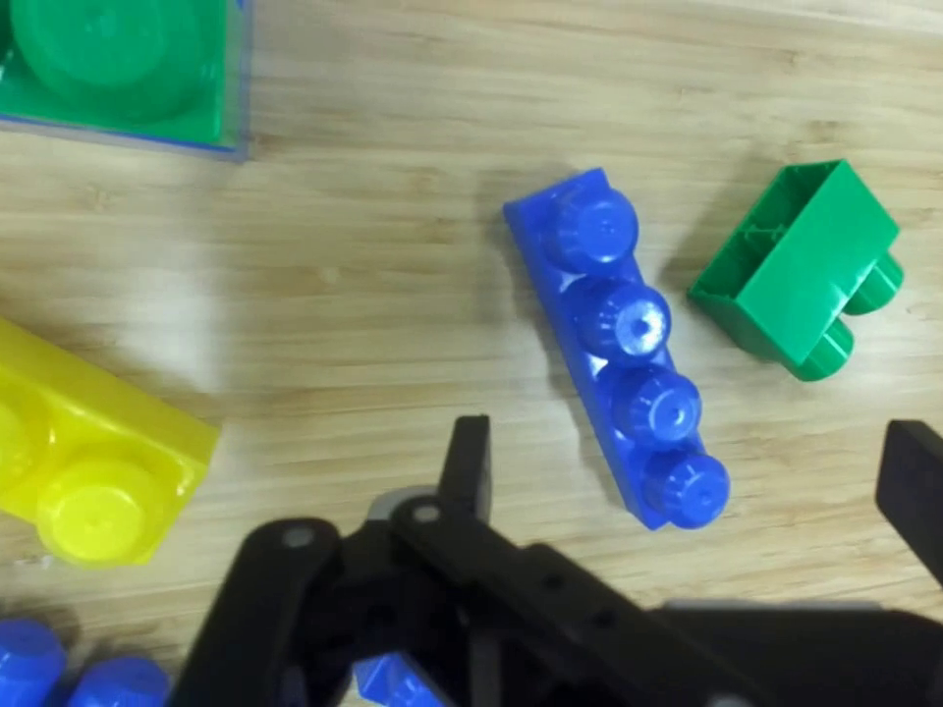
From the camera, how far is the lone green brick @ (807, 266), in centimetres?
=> Around 25.3 centimetres.
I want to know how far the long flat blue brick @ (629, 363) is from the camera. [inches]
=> 9.0 inches or so.
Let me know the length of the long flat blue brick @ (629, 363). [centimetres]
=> around 12.5 centimetres
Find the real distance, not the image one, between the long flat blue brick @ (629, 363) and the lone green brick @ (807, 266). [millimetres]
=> Somewhere around 78 millimetres.
